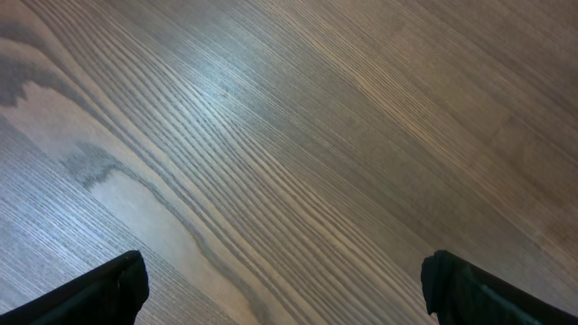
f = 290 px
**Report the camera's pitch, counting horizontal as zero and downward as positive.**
about 81 degrees

